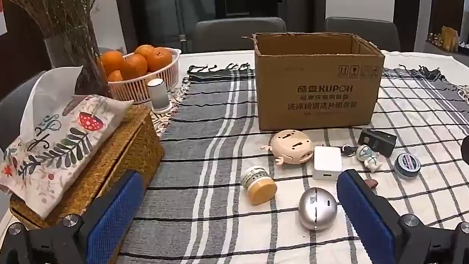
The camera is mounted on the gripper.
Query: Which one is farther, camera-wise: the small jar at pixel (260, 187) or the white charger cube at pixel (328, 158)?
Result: white charger cube
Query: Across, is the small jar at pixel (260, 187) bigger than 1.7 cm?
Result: yes
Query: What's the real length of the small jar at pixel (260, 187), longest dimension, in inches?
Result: 2
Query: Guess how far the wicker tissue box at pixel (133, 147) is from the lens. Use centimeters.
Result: 31
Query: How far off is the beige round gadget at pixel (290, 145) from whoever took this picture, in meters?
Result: 0.35
